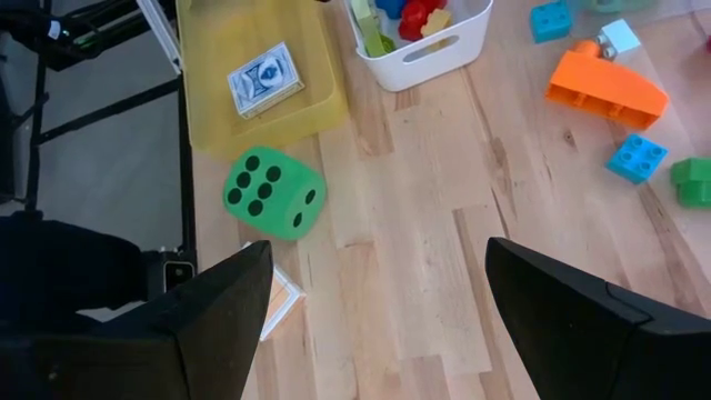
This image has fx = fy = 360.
If I widen the canvas only on the side where the green die near [274, 188] lies relative to the gripper, do I extend the left or right edge? left
If you flipped this picture across its vertical axis, on which side of the small blue block near [638, 157] would the green die near [274, 188] be: right or left? right
